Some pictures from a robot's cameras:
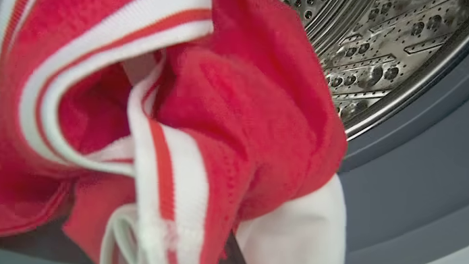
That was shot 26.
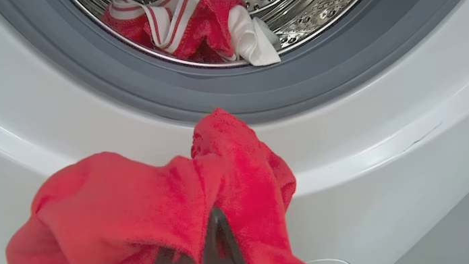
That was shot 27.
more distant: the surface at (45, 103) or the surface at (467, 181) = the surface at (467, 181)
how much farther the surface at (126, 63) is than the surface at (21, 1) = 4cm
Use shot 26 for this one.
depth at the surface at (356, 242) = 13cm
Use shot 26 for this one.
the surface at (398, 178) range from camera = 15cm
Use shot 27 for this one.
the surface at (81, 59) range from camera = 21cm
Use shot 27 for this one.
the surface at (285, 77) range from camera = 25cm
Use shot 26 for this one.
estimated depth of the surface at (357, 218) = 14cm
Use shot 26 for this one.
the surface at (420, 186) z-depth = 14cm
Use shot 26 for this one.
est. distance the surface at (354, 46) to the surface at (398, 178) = 26cm
